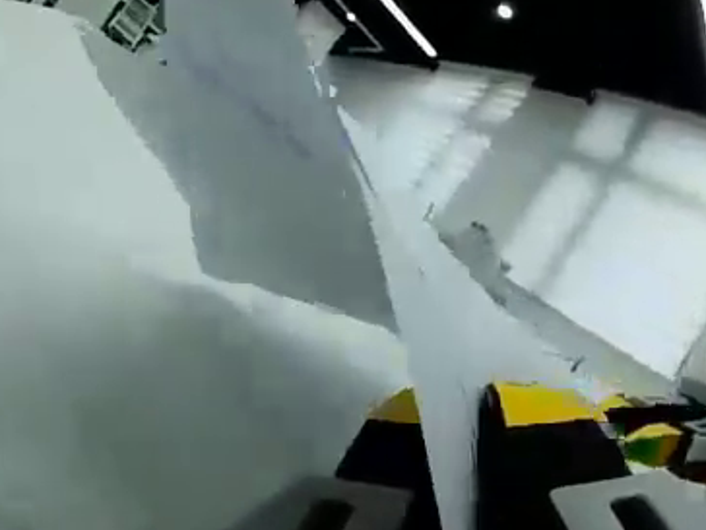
### Straight-line distance, point (464, 144) to point (677, 218), in cm? No need to be exact.
216cm

### How far does the camera sit from point (677, 218), in cm? No need to be exact.
201cm

### farther from camera: point (699, 420) or point (464, 144)?
point (464, 144)

### Is point (594, 356) more than 100cm from where the picture was taken? Return a boolean.
true

